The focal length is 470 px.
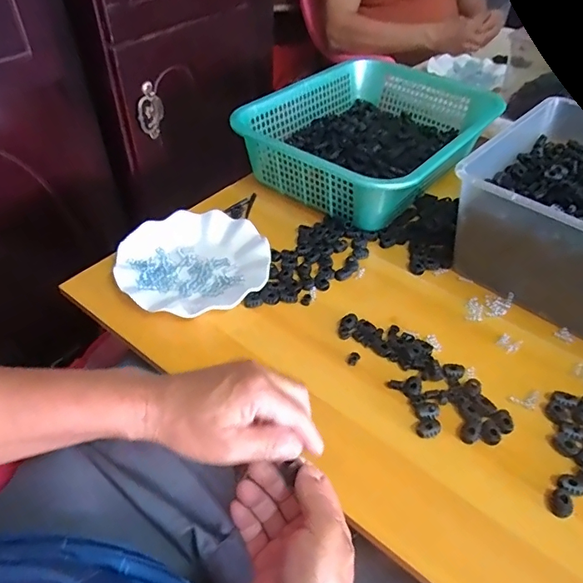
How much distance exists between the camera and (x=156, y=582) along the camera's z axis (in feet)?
1.331

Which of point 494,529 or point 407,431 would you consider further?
point 407,431

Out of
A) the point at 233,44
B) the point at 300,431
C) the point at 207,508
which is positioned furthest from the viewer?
the point at 233,44

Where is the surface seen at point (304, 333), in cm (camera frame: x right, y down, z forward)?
(1.5, 4.7, 53.4)

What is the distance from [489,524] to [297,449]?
188 millimetres

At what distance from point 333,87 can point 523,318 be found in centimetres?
53.2

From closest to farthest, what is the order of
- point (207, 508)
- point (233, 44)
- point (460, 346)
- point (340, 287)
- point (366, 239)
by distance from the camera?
point (207, 508) → point (460, 346) → point (340, 287) → point (366, 239) → point (233, 44)

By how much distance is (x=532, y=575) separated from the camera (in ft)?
1.236

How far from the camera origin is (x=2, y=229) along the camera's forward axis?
0.676 metres

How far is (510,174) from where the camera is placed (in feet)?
2.028

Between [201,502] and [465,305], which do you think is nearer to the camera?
[201,502]

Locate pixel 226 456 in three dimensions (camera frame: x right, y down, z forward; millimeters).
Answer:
(-46, 119, 341)

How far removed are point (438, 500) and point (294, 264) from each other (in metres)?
0.314

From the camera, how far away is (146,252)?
0.600m

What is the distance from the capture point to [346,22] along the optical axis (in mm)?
1159

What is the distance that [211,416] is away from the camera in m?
0.335

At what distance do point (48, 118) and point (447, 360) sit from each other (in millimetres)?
619

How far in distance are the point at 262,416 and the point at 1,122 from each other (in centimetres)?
55.3

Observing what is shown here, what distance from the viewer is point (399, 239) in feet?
2.126

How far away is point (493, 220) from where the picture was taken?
531 millimetres

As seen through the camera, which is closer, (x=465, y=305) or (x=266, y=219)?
(x=465, y=305)

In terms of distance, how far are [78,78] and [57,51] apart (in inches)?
1.71

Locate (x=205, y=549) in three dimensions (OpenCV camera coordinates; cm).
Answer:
(-7.6, 22.6, 41.6)
